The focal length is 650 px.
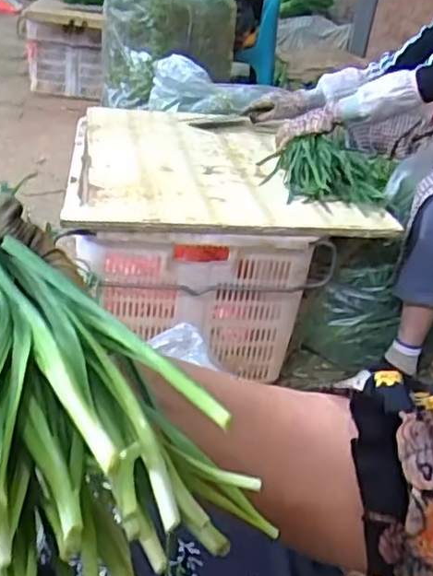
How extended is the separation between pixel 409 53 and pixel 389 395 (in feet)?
4.614

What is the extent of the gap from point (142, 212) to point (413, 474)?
851 mm

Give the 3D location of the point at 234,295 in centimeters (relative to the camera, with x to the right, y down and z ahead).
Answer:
(3.2, 1.3, 120.0)

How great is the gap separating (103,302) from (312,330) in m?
0.474

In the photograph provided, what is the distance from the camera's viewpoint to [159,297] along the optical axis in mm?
1191

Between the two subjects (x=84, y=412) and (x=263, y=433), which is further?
(x=263, y=433)

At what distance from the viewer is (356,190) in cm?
125.7

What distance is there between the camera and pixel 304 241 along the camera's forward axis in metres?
1.136

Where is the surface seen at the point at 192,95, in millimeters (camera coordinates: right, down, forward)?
(-65, -522, 1738)

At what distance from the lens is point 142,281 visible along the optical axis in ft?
3.818

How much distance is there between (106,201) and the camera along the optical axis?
112.5cm

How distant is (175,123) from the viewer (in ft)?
5.309

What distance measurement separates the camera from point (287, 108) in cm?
159.0

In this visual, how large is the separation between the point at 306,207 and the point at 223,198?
15.2 cm

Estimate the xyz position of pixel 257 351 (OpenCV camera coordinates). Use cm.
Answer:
(8.0, 12.5, 128.7)

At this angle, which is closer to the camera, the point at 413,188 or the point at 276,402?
the point at 276,402

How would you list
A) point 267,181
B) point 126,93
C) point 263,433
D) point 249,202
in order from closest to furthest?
point 263,433, point 249,202, point 267,181, point 126,93

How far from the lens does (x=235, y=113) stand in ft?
5.479

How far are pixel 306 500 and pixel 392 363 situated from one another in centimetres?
106.7

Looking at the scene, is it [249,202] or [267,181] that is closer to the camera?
[249,202]

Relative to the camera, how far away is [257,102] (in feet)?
5.477

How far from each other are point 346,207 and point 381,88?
27.9 centimetres

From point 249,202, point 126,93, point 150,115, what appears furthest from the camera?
point 126,93
